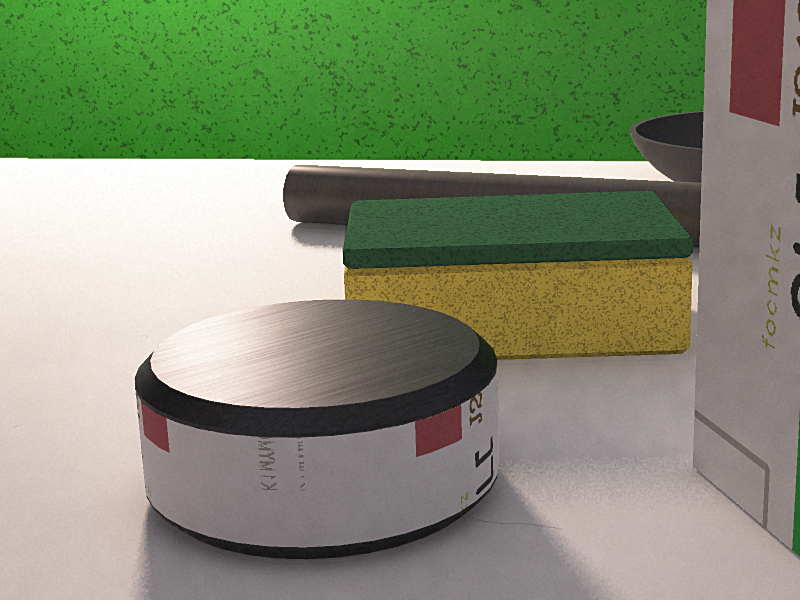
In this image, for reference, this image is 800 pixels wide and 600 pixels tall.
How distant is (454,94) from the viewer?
96.3cm

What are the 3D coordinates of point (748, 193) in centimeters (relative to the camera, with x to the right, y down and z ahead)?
(7.4, -2.3, 28.2)

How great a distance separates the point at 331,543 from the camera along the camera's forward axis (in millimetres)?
281

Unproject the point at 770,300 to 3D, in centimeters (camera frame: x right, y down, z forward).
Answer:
(7.7, 0.0, 27.8)

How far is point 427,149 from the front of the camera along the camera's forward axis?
0.979 m

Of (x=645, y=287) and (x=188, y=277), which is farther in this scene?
(x=188, y=277)

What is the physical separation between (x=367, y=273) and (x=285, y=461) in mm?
127

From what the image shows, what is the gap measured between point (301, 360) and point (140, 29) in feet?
2.451

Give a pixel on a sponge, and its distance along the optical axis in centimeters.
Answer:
(532, 269), 39.3 centimeters

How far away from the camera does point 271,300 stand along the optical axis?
47.2 cm

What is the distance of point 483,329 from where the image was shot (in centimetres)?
39.8

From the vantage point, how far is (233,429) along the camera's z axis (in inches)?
10.86

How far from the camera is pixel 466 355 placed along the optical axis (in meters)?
0.303

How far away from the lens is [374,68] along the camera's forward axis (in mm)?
969

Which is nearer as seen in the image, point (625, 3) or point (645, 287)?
point (645, 287)

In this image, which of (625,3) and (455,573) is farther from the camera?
(625,3)

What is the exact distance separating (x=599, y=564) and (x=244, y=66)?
76.3 cm

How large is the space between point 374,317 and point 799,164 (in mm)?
115
